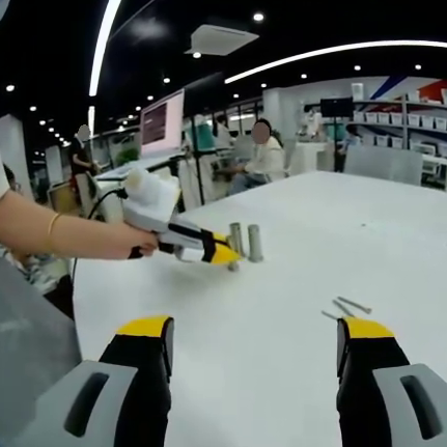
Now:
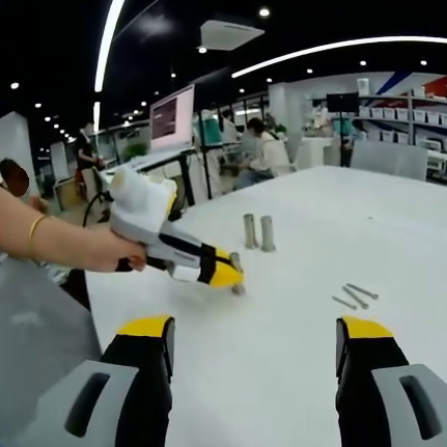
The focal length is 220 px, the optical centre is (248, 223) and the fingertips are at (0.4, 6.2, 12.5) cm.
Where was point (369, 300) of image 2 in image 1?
[361, 313]
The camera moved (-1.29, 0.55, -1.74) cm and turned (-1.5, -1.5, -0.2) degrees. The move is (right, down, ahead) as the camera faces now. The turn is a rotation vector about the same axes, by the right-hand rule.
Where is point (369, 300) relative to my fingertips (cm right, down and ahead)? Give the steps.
Match in image 1: (361, 313)
Lens distortion: too large to triangulate
Depth by eye ≈ 25.3 cm
Right of the camera ≈ 16.5 cm
Down from the camera ≈ 10.4 cm
Offset = (right, down, depth) - fingertips = (16.5, 10.4, 25.3) - (0.4, 6.2, 12.5) = (16.1, 4.2, 12.8) cm
If I closed now, would that point be between the fingertips? no
